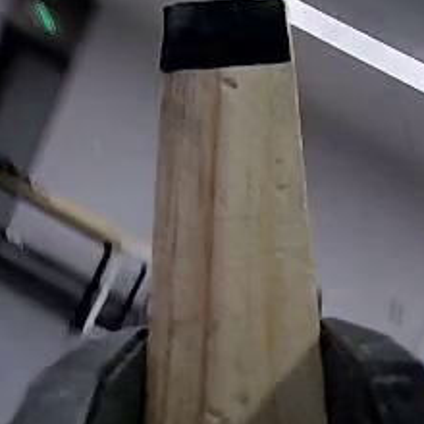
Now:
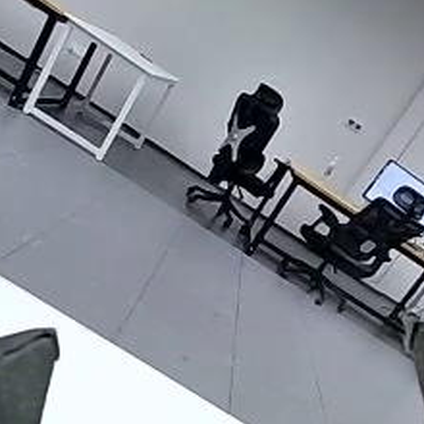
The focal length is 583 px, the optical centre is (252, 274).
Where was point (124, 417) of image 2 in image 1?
out of view
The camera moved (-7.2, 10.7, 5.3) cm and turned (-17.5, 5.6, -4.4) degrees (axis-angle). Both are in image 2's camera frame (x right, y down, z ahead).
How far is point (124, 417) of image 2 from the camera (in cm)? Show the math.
Same point in image 1: out of view, so can't triangulate
Depth by eye: about 37.3 cm
